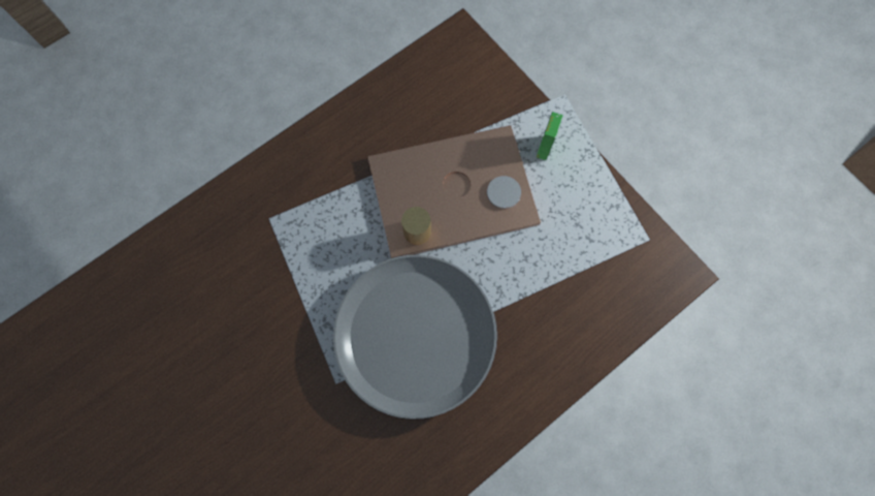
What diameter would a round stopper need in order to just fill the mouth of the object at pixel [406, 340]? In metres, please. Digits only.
0.198
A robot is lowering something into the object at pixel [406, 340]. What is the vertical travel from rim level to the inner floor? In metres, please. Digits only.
0.017
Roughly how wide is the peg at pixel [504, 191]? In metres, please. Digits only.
0.045
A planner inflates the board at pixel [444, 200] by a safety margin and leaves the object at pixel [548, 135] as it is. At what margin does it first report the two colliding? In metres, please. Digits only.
0.022
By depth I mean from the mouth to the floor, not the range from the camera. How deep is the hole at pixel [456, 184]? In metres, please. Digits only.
0.004
